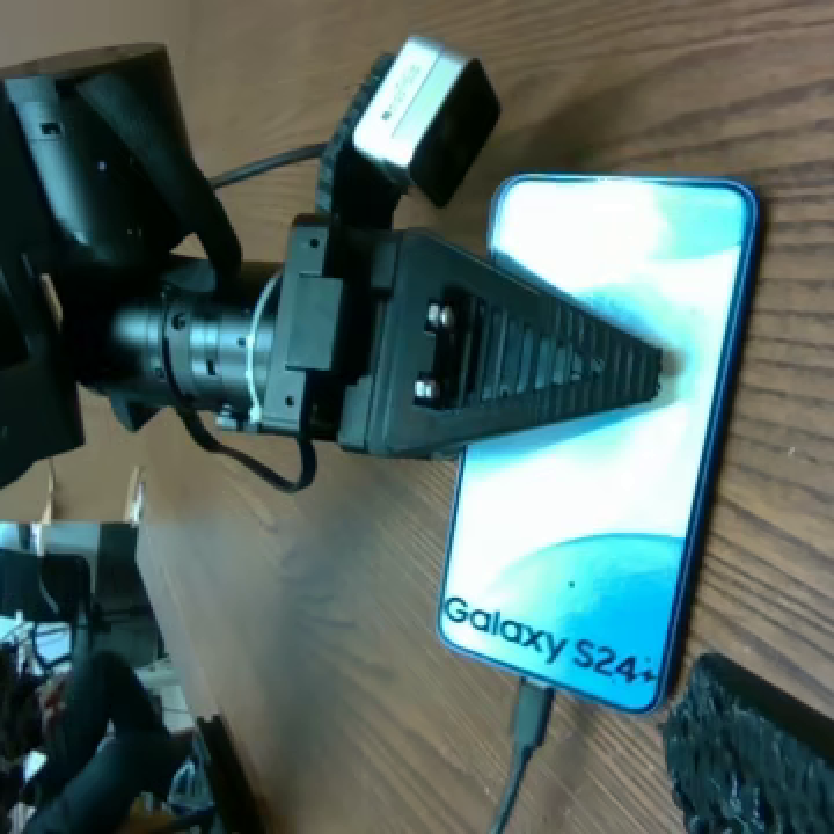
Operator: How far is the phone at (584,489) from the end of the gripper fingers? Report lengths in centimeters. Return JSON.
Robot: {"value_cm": 16.1}
